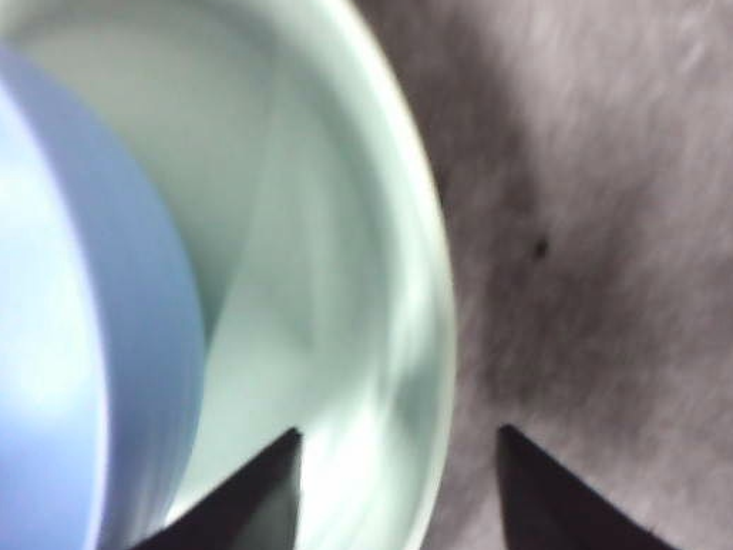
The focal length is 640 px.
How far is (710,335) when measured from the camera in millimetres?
117

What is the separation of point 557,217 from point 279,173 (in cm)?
6.1

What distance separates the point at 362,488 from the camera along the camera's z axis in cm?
13.3

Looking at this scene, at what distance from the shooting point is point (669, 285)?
11.9 cm

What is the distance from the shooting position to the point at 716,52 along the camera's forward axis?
11.4 cm

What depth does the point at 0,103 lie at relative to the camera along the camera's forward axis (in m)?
0.09

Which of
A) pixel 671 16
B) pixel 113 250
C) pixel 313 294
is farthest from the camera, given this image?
pixel 313 294

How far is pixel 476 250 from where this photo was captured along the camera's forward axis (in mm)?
132

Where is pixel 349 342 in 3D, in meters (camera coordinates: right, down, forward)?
(-0.004, 0.015, 0.142)

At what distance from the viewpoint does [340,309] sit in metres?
0.14

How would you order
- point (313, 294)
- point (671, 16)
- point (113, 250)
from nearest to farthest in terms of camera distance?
point (113, 250) < point (671, 16) < point (313, 294)

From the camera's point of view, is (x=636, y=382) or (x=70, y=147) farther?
(x=636, y=382)

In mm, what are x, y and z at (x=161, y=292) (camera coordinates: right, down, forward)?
(-33, 3, 107)

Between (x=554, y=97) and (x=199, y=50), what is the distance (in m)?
0.08

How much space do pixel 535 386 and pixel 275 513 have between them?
0.06 metres

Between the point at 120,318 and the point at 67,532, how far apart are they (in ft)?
0.27

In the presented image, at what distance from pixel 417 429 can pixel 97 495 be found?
5.5cm

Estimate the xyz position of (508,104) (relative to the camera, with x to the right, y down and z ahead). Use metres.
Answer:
(0.028, -0.034, 0.128)

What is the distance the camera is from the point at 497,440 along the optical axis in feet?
0.39

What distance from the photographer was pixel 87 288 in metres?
0.09

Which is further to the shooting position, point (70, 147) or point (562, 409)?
point (562, 409)

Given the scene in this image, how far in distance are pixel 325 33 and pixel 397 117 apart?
23mm

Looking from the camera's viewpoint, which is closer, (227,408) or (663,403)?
(663,403)
